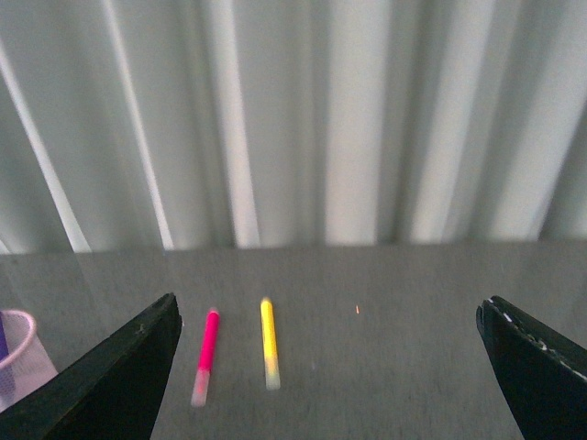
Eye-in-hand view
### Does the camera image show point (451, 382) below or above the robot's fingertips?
below

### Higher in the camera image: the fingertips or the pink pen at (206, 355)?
the fingertips

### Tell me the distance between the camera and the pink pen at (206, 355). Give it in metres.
approximately 0.432 m

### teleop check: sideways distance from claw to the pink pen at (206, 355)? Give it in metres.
left by 0.112 m

